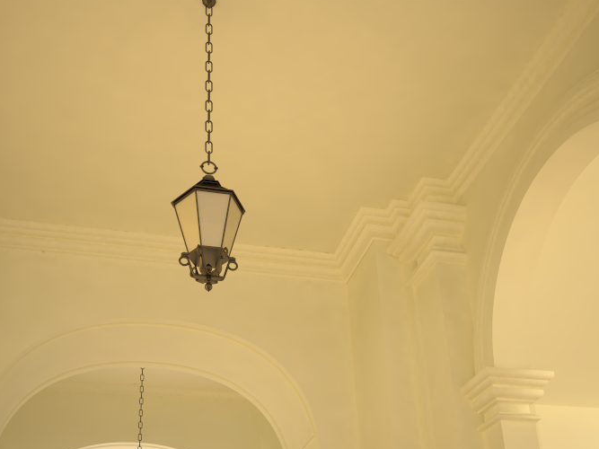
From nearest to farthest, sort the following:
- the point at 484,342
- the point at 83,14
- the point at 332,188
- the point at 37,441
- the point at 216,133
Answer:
the point at 83,14 → the point at 484,342 → the point at 216,133 → the point at 332,188 → the point at 37,441

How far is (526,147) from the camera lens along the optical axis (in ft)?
23.2

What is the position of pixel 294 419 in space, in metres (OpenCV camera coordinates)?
(-0.07, 2.33, 9.23)

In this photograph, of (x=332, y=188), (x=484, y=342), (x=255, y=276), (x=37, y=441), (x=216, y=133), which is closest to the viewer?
(x=484, y=342)

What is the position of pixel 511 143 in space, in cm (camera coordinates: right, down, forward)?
(196, -73, 752)

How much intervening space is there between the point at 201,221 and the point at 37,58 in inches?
105

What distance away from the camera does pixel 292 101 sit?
7488 millimetres

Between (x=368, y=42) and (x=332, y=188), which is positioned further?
(x=332, y=188)

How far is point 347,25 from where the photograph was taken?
6789mm

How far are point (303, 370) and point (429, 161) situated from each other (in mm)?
2714

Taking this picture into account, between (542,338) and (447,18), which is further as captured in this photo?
(542,338)

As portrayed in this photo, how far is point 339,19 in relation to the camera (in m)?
6.73

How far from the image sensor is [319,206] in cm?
885

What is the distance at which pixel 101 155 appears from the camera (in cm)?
800

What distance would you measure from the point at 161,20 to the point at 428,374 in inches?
161

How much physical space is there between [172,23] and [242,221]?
111 inches

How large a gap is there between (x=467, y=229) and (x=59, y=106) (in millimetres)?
4079

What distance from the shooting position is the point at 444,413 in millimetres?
7364

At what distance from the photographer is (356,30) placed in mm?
6839

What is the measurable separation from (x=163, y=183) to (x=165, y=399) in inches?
225

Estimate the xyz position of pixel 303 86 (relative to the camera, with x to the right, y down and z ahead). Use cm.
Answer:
(3, -119, 734)

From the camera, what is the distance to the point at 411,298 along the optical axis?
8448 mm

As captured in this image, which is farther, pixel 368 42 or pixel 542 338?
pixel 542 338
